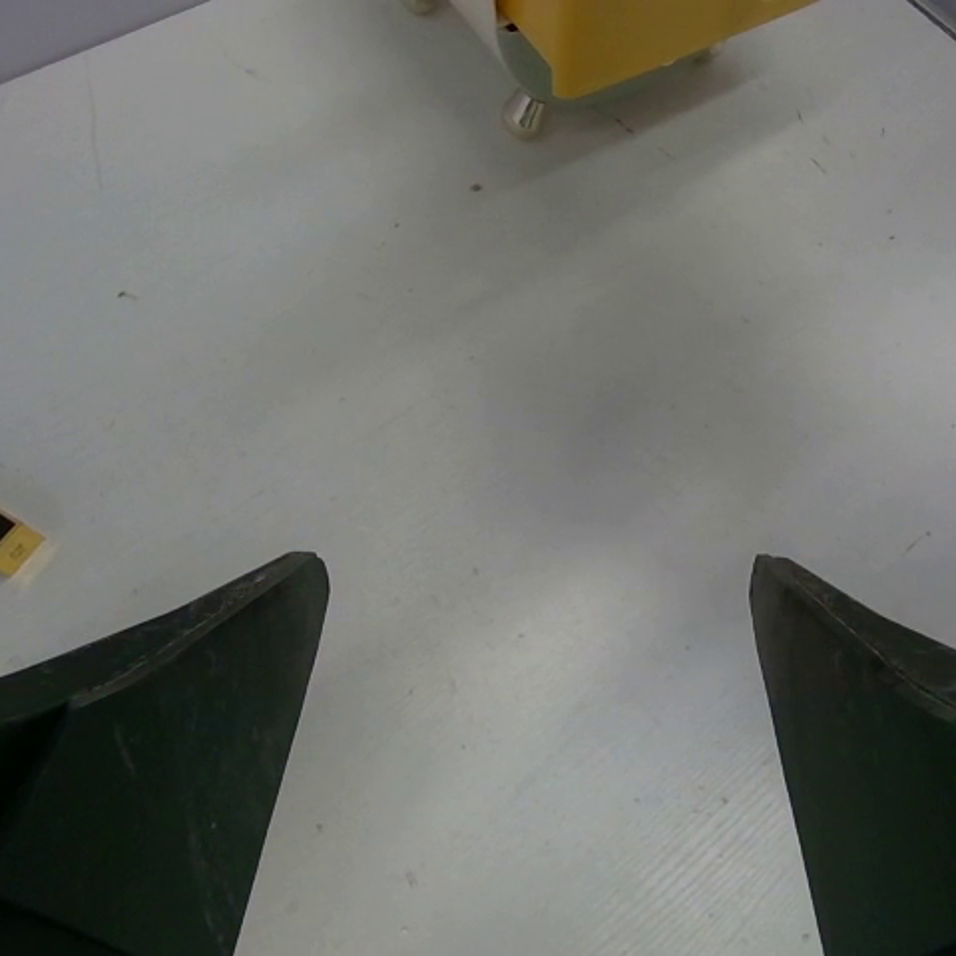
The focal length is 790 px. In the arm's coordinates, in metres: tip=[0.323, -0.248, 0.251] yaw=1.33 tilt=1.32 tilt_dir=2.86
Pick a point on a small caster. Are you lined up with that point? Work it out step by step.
Small caster: pixel (522, 114)
Where the gripper would land if it went straight down: (481, 732)
Offset right in the picture ≈ 0.007 m
Offset up in the picture ≈ 0.368 m
Picture right, in the arm's axes = (cos(yaw), sin(yaw)) = (cos(1.33), sin(1.33)) = (0.238, 0.971)
Picture up, in the arm's axes = (-sin(yaw), cos(yaw)) = (-0.971, 0.238)
Move = offset right · picture right + offset up · picture up = 0.007 · (0.238, 0.971) + 0.368 · (-0.971, 0.238) = (-0.356, 0.094) m
New position = tip + move = (0.323, -0.248) + (-0.356, 0.094) = (-0.033, -0.154) m
Distance to move = √((-0.356)² + 0.094²) = 0.368 m
Lined up (within 0.02 m)? 0.368 ≥ 0.02, so no
